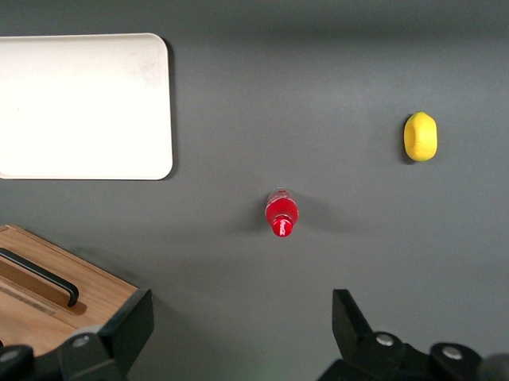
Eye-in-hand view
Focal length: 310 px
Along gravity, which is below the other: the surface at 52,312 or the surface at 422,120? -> The surface at 422,120.
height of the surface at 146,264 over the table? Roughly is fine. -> 0 mm.
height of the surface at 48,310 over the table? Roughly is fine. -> 162 mm.
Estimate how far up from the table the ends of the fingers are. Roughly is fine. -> 442 mm.
